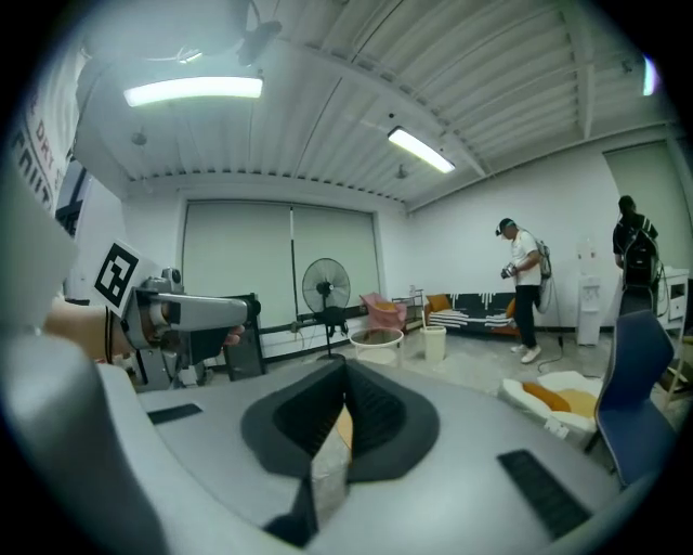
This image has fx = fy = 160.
How much distance separates the camera from the spot at x=282, y=154?
A: 2.8 m
B: 0.8 m
C: 1.2 m
D: 1.8 m
D: 1.8 m
How much distance lies between the spot at x=282, y=154 and the spot at x=415, y=326, point to point?
A: 3.8 m
B: 6.5 m
A: 3.8 m
Please tell me whether the spot at x=324, y=182 or the spot at x=415, y=326 is farther from the camera.
A: the spot at x=415, y=326
B: the spot at x=324, y=182
A: the spot at x=415, y=326
how far away is the spot at x=446, y=155 from the camera in this shot
A: 2.0 m
B: 0.9 m
A: 2.0 m
What distance is the spot at x=473, y=325 from the camera at?
A: 2.1 m
B: 1.4 m
A: 2.1 m
